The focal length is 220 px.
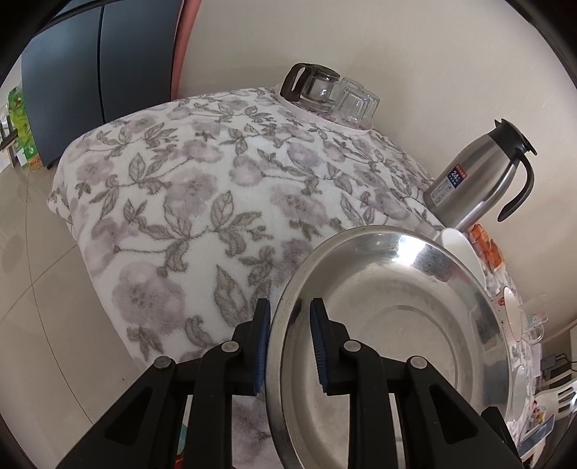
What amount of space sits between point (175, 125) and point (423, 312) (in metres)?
0.413

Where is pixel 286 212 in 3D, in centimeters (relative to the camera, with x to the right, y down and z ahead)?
(-0.2, -4.1, 25.3)

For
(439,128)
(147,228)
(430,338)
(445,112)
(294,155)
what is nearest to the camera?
(430,338)

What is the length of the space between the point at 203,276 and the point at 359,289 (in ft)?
0.428

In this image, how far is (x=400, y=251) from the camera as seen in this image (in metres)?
0.168

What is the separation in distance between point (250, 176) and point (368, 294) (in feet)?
0.657

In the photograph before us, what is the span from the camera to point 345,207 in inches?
11.42

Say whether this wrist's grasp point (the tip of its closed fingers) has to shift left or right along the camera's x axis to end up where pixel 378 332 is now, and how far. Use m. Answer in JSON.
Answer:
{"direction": "right", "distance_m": 0.066}

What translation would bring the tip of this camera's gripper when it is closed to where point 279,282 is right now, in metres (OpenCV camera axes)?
(-0.007, -0.003, 0.074)

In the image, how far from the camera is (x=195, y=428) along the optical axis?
1.57 inches

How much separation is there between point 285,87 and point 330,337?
499 mm

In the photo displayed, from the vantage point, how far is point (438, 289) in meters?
0.169

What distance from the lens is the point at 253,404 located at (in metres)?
0.140

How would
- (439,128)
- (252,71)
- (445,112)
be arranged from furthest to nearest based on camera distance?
(252,71), (439,128), (445,112)

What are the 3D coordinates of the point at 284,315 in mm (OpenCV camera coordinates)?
(-1, 32, 102)

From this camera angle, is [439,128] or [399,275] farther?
[439,128]

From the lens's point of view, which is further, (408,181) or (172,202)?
(408,181)

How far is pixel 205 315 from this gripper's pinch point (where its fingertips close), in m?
0.080

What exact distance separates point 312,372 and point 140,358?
13.3cm

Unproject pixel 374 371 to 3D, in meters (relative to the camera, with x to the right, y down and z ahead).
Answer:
(0.028, 0.040, 0.061)

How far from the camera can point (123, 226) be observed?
18.1cm

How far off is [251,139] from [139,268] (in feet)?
0.829

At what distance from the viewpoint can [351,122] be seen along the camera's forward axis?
43.8 centimetres

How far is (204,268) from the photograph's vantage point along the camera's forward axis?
18.9 cm

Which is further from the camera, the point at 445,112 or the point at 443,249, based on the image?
the point at 445,112

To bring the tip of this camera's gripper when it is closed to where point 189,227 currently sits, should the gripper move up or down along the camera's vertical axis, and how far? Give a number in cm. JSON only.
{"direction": "up", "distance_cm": 5.5}

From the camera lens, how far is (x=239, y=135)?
311 millimetres
